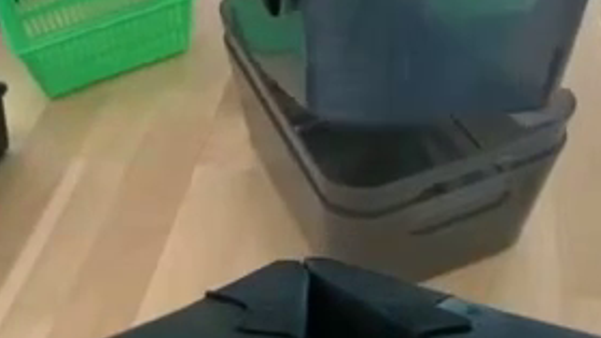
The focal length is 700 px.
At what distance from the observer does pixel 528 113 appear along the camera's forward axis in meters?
0.35

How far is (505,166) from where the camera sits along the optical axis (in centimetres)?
35.3

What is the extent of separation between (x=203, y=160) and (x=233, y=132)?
36 mm

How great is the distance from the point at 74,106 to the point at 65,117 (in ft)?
0.04

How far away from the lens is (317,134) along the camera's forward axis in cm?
33.5

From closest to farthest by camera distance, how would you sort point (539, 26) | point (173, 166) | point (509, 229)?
point (539, 26)
point (509, 229)
point (173, 166)

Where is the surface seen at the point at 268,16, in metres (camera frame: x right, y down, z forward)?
(-0.017, -0.077, 0.354)

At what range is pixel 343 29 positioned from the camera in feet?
0.98

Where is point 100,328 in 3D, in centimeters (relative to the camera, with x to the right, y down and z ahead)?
(-11.5, 9.1, 38.8)

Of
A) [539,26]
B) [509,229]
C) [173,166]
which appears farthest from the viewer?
[173,166]

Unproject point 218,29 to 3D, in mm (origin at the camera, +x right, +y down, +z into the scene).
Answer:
(-75, -125, 620)

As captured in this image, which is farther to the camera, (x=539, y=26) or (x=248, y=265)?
(x=248, y=265)

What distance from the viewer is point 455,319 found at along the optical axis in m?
0.07

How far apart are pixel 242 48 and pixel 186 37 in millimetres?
199

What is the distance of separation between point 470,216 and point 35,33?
1.406 ft

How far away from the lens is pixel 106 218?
0.45 meters

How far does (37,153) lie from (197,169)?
127 millimetres

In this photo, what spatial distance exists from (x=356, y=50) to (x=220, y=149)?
0.711ft

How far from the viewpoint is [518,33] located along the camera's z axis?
31.1cm

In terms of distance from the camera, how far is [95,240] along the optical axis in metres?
0.44

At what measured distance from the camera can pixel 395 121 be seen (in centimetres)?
33.1

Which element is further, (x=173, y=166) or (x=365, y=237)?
(x=173, y=166)

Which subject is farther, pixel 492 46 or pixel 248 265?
pixel 248 265
